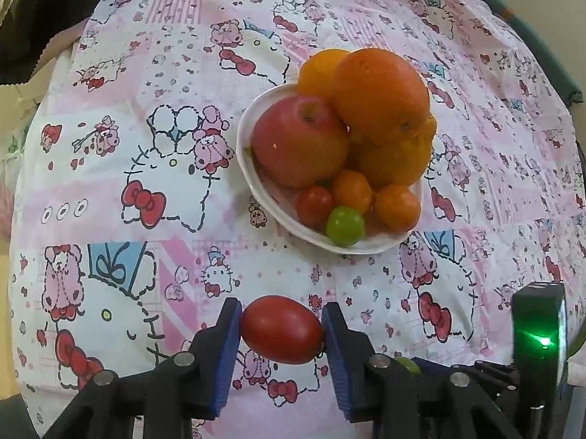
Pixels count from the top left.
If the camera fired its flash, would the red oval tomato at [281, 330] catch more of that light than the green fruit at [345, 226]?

yes

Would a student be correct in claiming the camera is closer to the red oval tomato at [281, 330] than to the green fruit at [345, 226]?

yes

